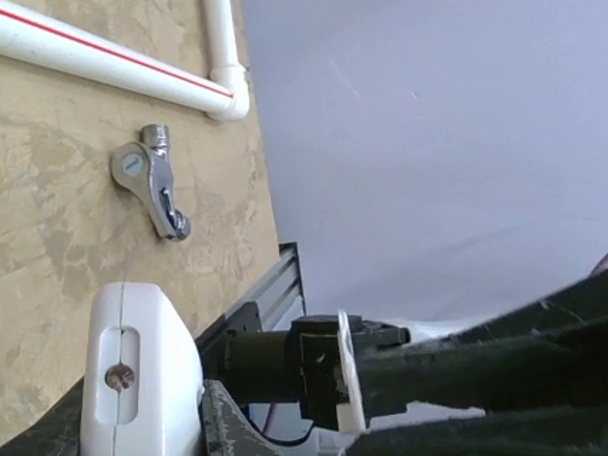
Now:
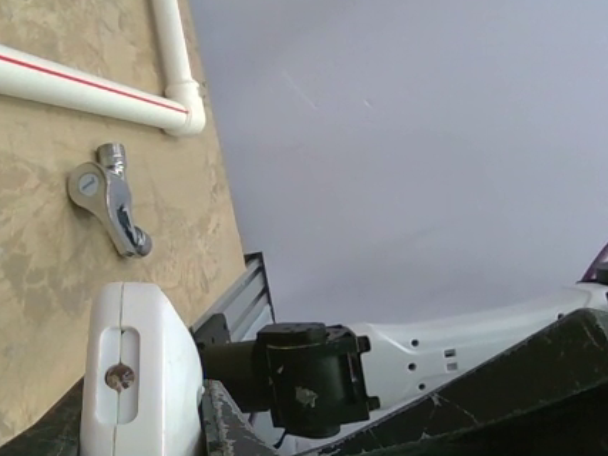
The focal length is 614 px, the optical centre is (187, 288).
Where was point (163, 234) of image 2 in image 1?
[201, 218]
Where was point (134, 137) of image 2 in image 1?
[178, 119]
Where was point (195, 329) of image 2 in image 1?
[227, 317]
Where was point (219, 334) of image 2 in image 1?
[251, 322]
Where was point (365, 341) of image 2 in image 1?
[405, 332]
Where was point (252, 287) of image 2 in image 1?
[285, 276]
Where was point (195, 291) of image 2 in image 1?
[230, 278]
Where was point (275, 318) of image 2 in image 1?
[306, 309]
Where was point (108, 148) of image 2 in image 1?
[153, 129]
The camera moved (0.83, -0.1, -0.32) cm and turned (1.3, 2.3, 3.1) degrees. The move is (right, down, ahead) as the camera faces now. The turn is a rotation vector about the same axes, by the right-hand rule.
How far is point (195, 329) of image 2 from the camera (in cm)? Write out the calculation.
In image 1: (227, 317)
Lens distortion: small
Without the rotation = (227, 317) rotated by (-1.3, -2.3, -3.1) degrees = (204, 329)
Parallax in x = 204 - 195 = 9 px, too small to triangulate
Depth ≈ 56.6 cm
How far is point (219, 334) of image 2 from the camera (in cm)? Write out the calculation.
In image 1: (251, 322)
Lens distortion: small
Without the rotation = (251, 322) rotated by (-1.3, -2.3, -3.1) degrees = (228, 333)
Parallax in x = 228 - 219 = 9 px, too small to triangulate
Depth ≈ 61.9 cm
